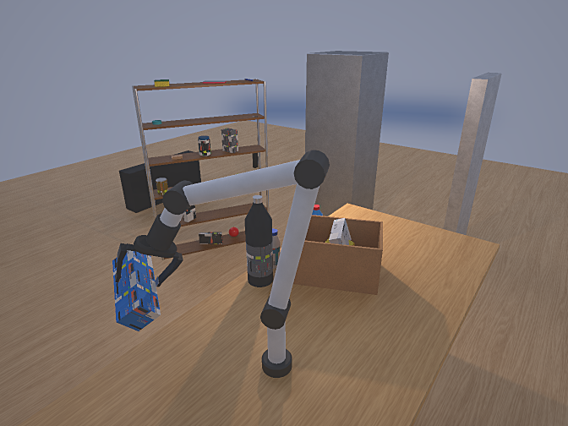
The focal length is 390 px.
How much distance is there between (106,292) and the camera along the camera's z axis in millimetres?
2561

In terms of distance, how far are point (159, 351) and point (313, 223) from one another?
26.39 inches

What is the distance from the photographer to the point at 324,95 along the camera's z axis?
2735 mm

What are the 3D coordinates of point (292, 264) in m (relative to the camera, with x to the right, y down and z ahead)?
(0.020, 0.109, 0.825)

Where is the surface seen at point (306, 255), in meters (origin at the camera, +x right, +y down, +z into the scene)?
(0.074, 0.139, 1.256)

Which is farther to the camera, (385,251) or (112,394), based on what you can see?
(385,251)

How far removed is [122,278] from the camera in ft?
3.215

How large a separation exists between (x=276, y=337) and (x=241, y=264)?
1950 mm

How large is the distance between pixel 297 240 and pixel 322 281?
526mm

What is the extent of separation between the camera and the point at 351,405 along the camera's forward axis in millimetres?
889

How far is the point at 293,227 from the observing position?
78.4 centimetres

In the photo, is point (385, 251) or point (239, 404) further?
point (385, 251)

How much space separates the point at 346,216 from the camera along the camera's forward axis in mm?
1786

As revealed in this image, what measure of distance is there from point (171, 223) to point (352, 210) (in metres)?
1.126

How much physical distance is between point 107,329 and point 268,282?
1417 mm

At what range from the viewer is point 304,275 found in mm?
1290

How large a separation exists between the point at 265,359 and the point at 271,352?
3.7cm

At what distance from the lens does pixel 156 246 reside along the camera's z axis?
2.958 feet

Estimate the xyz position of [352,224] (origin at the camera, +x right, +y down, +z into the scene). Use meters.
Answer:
(0.245, 0.042, 1.385)

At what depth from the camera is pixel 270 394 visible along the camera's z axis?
0.917 meters
